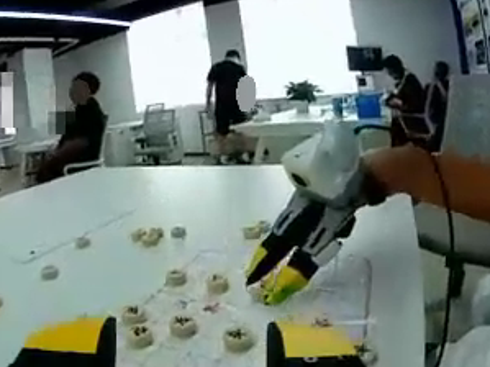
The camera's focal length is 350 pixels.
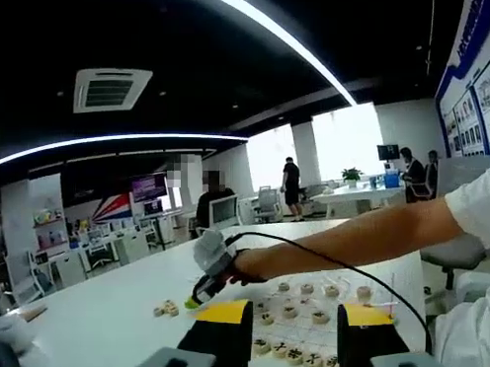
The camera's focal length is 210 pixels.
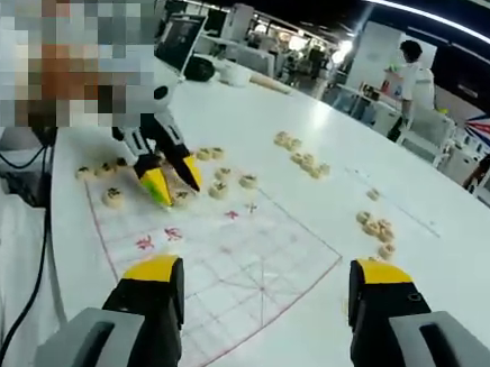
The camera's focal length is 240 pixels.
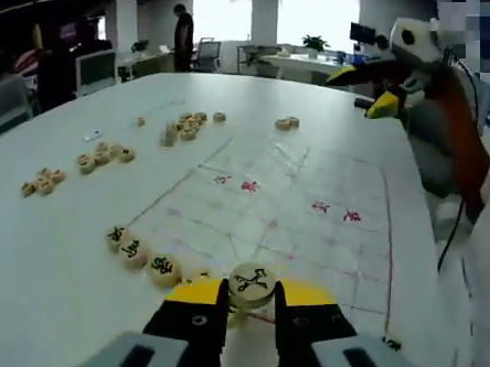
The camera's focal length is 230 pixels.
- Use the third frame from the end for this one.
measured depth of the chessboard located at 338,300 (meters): 0.32
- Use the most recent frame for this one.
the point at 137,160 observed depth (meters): 0.32
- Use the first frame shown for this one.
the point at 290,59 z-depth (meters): 4.72
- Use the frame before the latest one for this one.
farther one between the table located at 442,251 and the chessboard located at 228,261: table
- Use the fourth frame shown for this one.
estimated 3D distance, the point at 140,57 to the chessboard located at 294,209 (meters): 4.50
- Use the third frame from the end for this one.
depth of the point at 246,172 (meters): 6.24
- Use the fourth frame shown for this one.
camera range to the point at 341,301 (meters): 0.15
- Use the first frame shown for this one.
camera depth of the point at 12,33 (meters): 4.48
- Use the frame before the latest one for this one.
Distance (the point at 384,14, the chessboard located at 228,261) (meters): 5.76
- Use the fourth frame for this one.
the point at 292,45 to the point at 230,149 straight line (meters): 4.72
